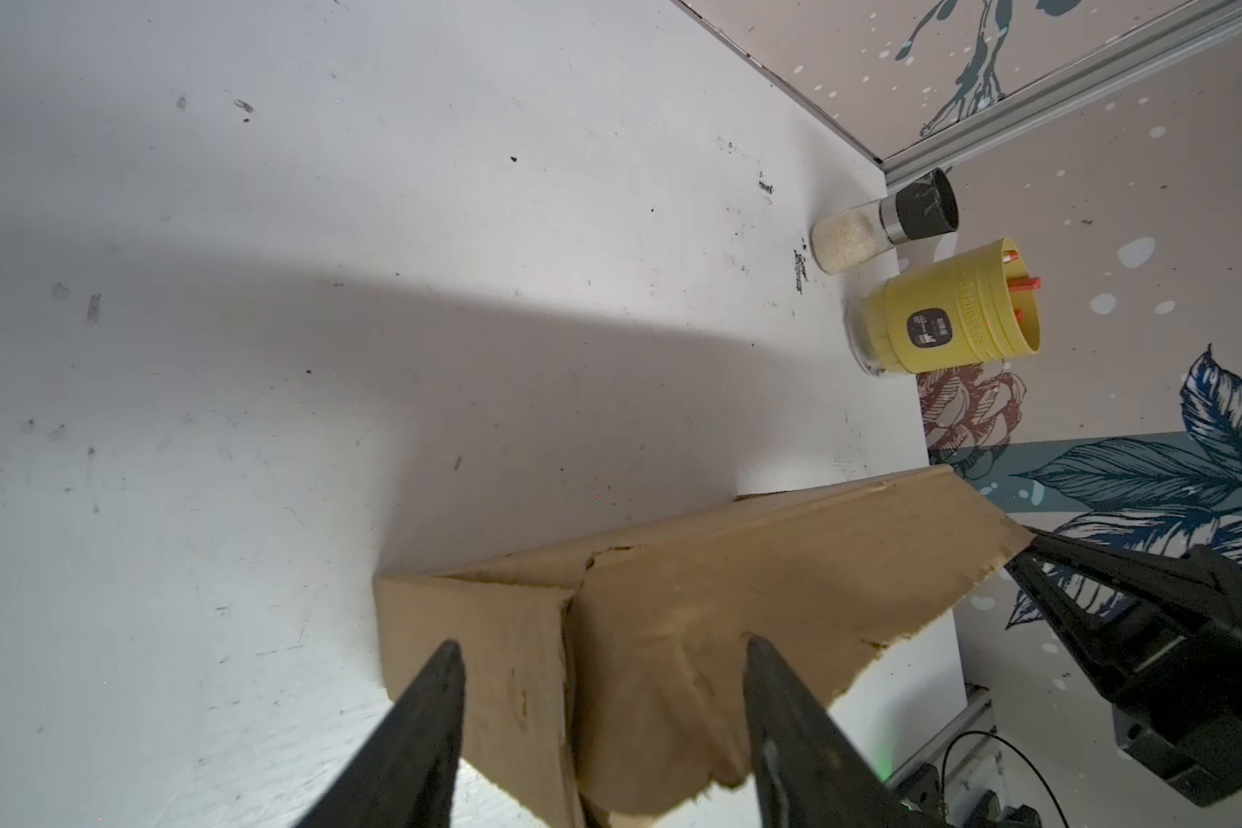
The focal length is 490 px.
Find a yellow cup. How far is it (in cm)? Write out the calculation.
Position in the image: (936, 317)
Opposite edges: (929, 266), (956, 365)
Size in the image = sqrt((956 - 929)**2 + (365 - 266)**2) = 103 px
Real size ~ 10.3 cm
Distance from the camera = focal length * real size / size in the image = 490 * 10.3 / 103 = 49.0 cm
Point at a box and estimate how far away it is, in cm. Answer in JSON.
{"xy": [573, 672], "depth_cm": 11.9}
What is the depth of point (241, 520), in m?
0.208
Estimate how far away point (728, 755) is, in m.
0.097
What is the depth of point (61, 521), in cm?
17.7
